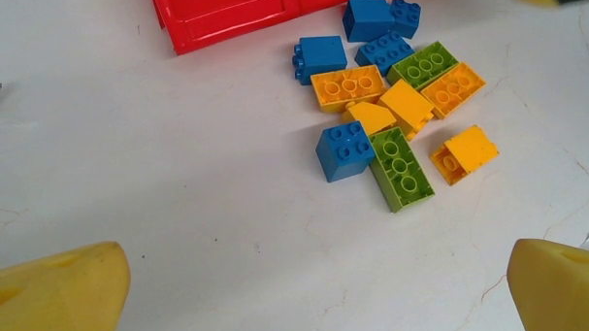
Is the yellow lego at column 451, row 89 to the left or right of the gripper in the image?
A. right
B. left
A.

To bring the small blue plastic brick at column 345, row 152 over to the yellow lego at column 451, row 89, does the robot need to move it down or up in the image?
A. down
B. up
B.

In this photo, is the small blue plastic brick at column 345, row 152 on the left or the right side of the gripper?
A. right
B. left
A.

